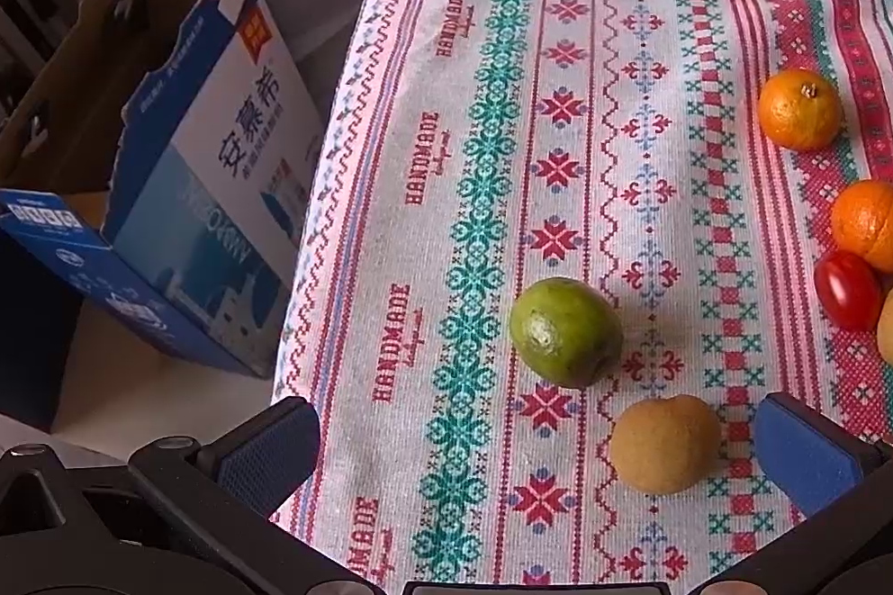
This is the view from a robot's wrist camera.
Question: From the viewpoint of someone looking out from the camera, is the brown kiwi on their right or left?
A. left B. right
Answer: B. right

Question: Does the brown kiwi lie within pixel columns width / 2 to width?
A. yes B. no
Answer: A. yes

